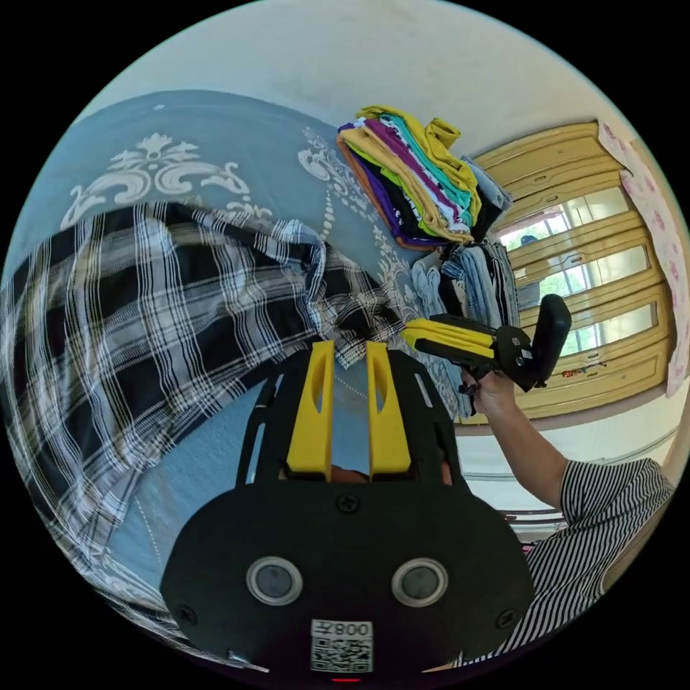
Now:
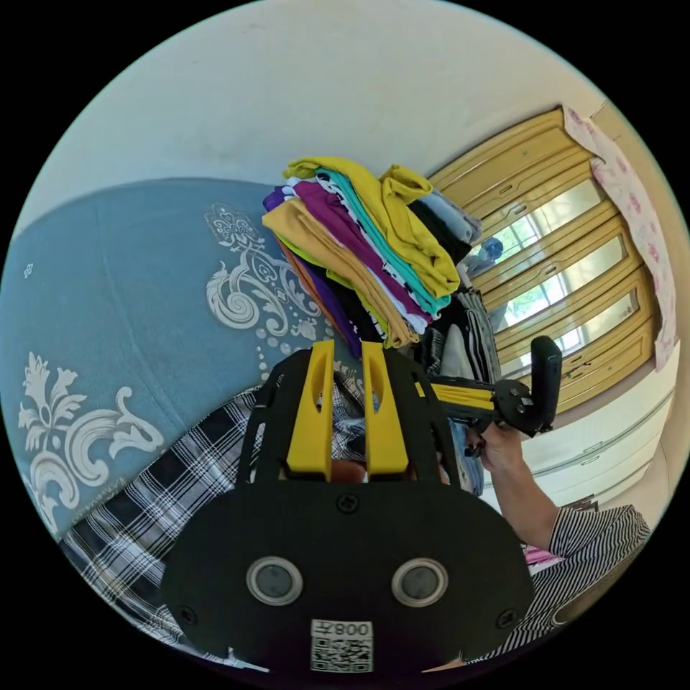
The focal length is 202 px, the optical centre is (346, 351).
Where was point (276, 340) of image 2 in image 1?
[339, 194]
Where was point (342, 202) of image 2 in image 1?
[397, 133]
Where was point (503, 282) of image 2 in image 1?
[532, 261]
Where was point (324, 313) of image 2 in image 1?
[373, 203]
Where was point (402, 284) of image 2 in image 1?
[436, 184]
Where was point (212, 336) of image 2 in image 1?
[298, 172]
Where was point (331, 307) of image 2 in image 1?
[380, 197]
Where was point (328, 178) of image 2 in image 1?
[388, 119]
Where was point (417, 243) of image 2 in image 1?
[447, 159]
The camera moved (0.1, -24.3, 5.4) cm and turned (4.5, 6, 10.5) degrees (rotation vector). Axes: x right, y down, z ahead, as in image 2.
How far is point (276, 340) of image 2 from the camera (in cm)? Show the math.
Same point in image 1: (339, 194)
Lens distortion: too large to triangulate
Estimated depth ≈ 27.6 cm
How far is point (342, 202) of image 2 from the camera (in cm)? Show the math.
Same point in image 1: (397, 133)
Lens distortion: too large to triangulate
Estimated depth ≈ 27.3 cm
